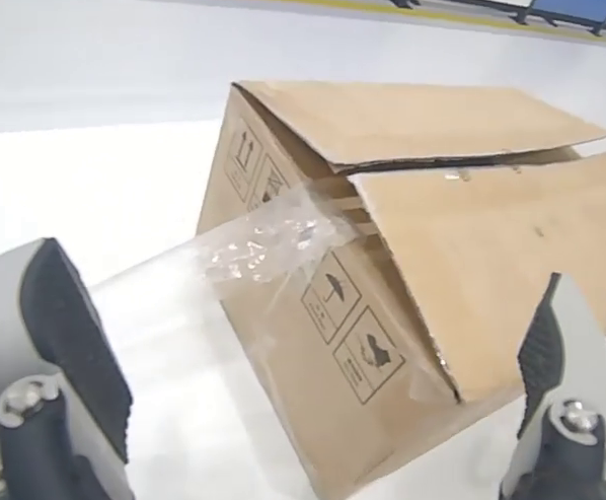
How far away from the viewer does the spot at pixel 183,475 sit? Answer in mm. About 300 millimetres.
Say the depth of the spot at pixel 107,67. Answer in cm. About 170.2 centimetres.
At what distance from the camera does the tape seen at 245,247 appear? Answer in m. About 0.252 metres.
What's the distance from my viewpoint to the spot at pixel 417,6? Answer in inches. About 127.0 inches.
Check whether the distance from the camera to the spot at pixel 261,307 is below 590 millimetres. Yes.
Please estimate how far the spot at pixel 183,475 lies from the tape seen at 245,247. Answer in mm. About 157 millimetres.
